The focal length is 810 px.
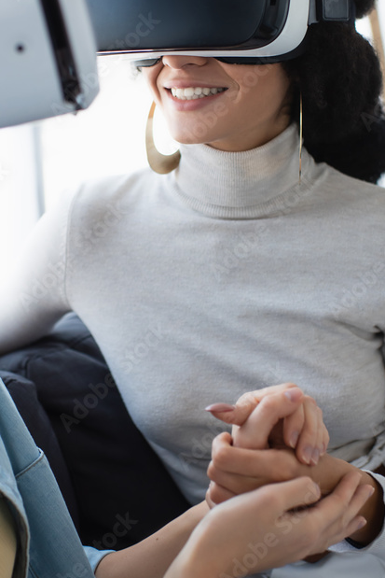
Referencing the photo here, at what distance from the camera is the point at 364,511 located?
1046mm

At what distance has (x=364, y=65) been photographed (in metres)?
1.25

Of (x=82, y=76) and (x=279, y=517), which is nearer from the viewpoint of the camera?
(x=82, y=76)

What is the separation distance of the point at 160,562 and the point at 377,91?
0.80 meters

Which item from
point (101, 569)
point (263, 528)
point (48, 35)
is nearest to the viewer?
point (48, 35)

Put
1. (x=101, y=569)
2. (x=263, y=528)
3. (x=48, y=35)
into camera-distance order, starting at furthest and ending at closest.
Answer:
(x=101, y=569), (x=263, y=528), (x=48, y=35)

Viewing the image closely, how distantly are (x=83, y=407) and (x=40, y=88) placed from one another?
75 centimetres

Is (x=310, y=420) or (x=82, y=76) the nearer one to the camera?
(x=82, y=76)

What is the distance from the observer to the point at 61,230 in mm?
1203

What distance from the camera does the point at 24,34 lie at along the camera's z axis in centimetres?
51

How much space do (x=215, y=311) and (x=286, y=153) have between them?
0.83ft

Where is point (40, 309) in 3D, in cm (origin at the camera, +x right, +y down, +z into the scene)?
(-23, 3, 123)

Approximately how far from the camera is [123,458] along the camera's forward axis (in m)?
1.19

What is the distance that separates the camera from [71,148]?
2.66 m

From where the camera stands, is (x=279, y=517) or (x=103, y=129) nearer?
(x=279, y=517)

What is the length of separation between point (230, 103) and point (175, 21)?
0.50 ft

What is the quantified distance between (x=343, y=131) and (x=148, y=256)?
0.37m

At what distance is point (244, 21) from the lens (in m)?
0.96

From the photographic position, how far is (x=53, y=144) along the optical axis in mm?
2663

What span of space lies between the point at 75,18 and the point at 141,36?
0.46 m

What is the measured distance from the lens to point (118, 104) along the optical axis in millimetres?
2639

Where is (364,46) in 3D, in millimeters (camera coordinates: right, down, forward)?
(263, -373, 1247)

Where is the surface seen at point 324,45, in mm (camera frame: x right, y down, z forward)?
(195, -358, 1192)
